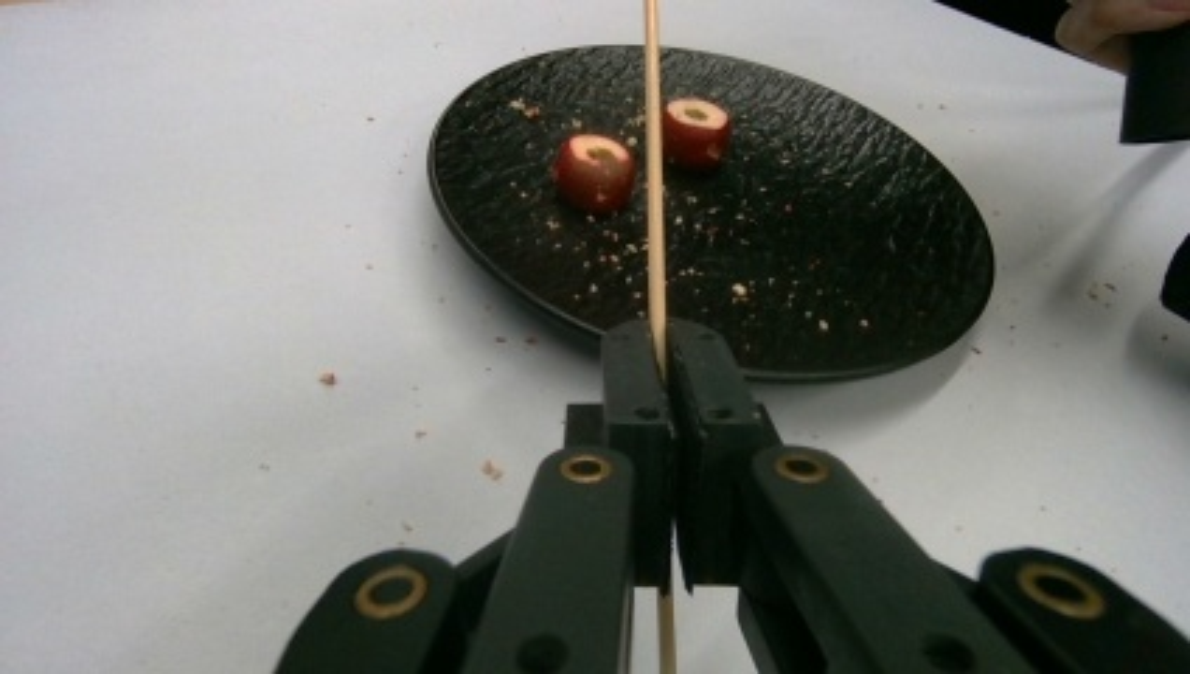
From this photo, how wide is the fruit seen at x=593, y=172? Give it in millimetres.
The fruit seen at x=593, y=172 has a width of 28 mm.
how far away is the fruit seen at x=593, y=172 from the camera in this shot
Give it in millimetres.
From the viewpoint of this photo, the fruit seen at x=593, y=172 is 212 mm away.
